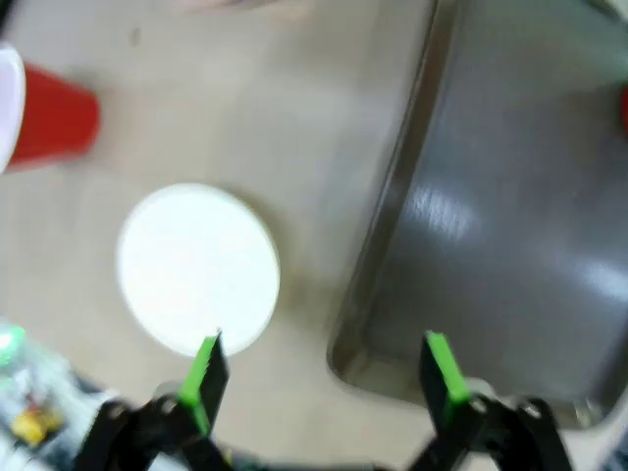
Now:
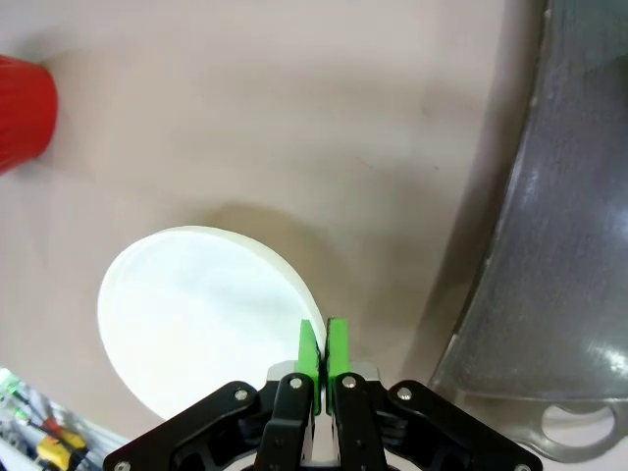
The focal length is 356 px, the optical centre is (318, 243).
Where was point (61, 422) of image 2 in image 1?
[45, 396]
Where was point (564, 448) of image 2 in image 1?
hidden
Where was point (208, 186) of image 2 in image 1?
[194, 190]
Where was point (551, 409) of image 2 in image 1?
hidden
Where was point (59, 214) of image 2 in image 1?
[89, 198]
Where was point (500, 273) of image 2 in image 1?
[384, 265]
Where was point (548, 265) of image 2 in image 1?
[423, 263]
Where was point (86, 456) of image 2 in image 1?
[62, 434]
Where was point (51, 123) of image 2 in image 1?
[94, 134]
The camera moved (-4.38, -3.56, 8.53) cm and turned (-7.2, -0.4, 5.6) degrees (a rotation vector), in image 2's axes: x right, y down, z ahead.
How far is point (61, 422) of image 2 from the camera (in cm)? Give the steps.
Match in image 1: (45, 396)
Lens distortion: too large to triangulate
Estimated depth ≈ 49.9 cm
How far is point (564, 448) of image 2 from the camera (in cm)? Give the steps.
Match in image 1: hidden, so can't triangulate
Estimated depth ≈ 17.2 cm
